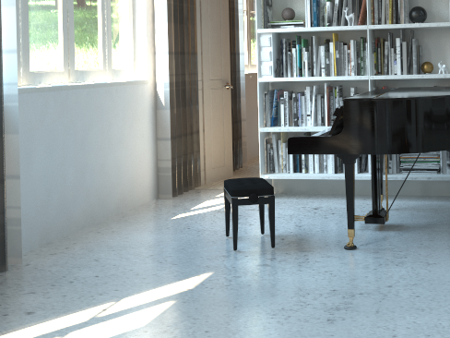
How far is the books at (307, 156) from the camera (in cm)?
622.9
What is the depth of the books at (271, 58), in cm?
626.6
